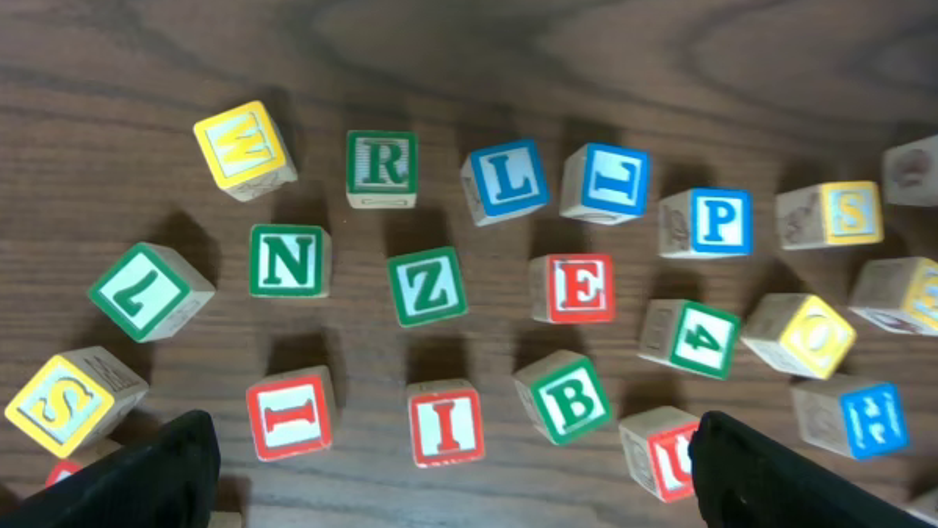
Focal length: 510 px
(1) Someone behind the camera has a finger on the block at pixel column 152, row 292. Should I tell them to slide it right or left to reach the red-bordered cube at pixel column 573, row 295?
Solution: right
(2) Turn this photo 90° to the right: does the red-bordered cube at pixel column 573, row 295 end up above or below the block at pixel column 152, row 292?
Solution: below
